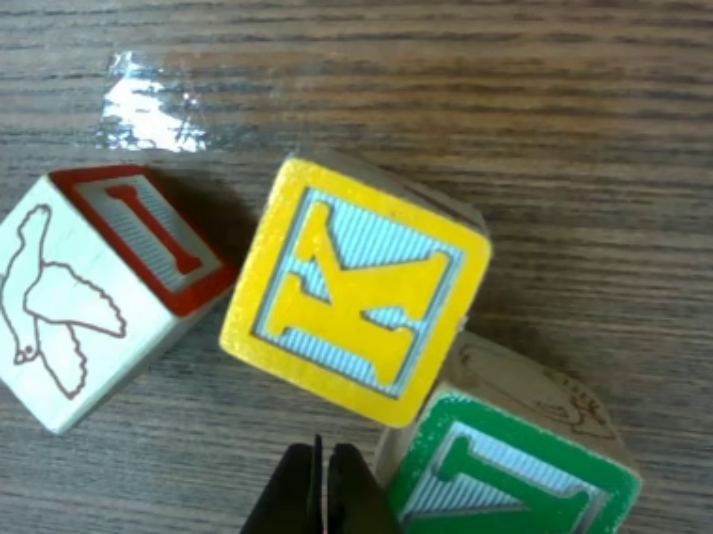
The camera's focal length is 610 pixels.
Prompt: How far does pixel (294, 14) sit from pixel (352, 78)? (Unit: centimetres)
Response: 1.5 cm.

Prompt: Distance from pixel (518, 125) to pixel (53, 367)?
(A) 2.7 cm
(B) 1.5 cm
(C) 8.4 cm
(D) 4.8 cm
Response: (C)

Prompt: Measure the straight-line distance from pixel (126, 61) to pixel (629, 403).
(A) 11.0 cm
(B) 17.7 cm
Response: (A)

Prompt: Can you tell me whether pixel (38, 143) or pixel (53, 367) is closer to the camera?
(A) pixel (38, 143)
(B) pixel (53, 367)
Response: (B)

Prompt: camera to pixel (629, 403) distance pls
(A) 11.0 cm
(B) 17.5 cm
Response: (A)

Prompt: Is it more than 4.9 cm from the camera to pixel (352, 78)?
(A) No
(B) Yes
Response: (B)

